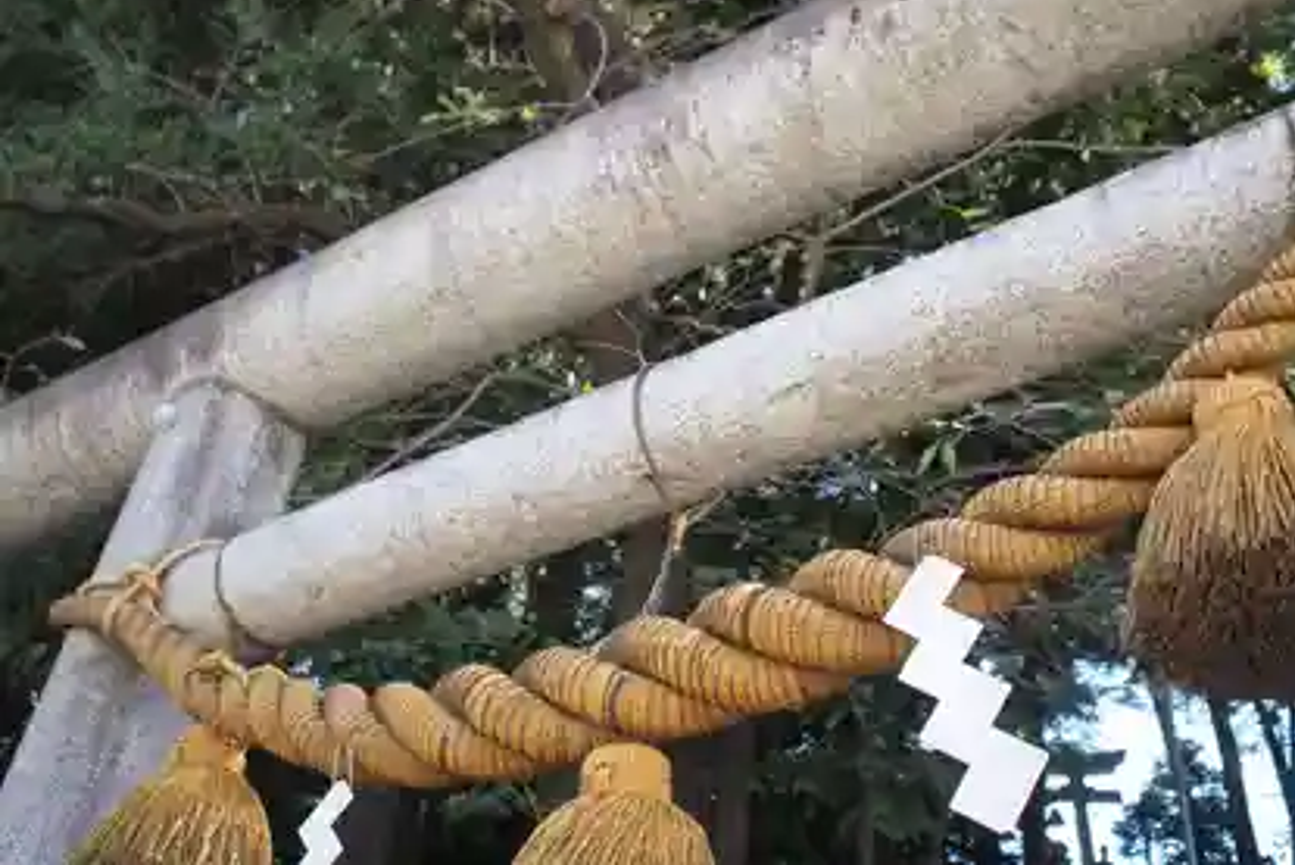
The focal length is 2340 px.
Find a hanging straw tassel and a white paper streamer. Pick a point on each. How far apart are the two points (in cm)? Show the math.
Hanging straw tassel: pixel (1274, 560), depth ~ 279.7 cm
White paper streamer: pixel (962, 701), depth ~ 291.0 cm
Offset in the image plane ~ 40.8 cm
Depth offset = 291.0 - 279.7 = 11.3 cm
Total distance = sqrt(offset in the image plane**2 + depth offset**2) = sqrt(40.8**2 + 11.3**2) = 42.3 cm
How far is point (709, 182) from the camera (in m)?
4.090
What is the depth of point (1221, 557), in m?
2.789
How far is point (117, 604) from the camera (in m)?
4.325
